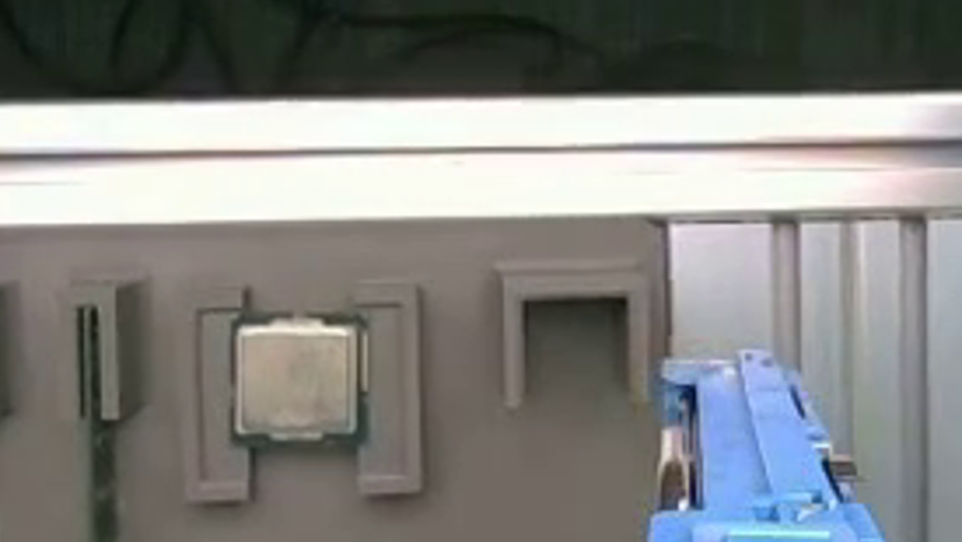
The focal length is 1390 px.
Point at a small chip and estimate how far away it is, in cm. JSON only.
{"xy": [295, 368], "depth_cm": 38.2}
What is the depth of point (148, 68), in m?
1.201
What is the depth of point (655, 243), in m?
0.410
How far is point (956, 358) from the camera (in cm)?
42.7
